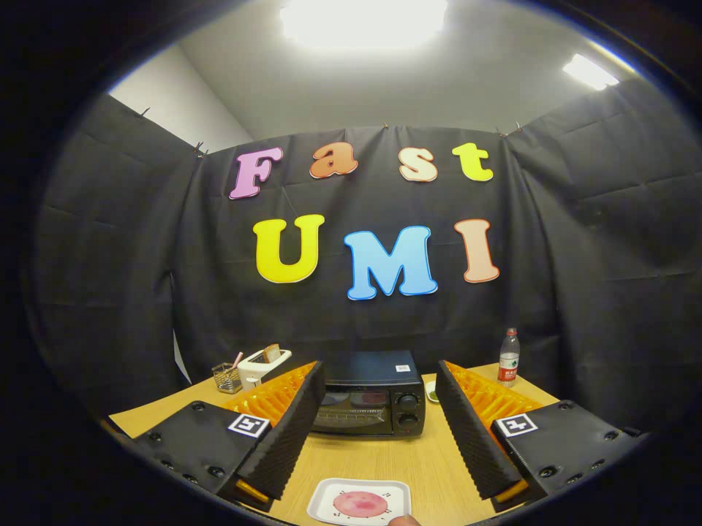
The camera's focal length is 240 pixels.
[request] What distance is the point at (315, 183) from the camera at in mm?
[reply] 1084 mm.
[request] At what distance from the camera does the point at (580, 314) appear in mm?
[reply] 559 mm.
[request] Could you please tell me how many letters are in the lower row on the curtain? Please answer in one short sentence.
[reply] There are three letters in the lower row.
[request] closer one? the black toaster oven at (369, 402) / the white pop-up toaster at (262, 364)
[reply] The black toaster oven.
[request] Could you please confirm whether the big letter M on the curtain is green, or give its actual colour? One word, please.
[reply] Blue
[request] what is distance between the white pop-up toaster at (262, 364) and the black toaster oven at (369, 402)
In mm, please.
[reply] 351 mm.
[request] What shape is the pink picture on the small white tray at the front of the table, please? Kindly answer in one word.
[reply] Oval
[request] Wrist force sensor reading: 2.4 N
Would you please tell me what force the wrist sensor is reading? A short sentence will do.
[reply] The wrist force sensor is reading 2.4 N.
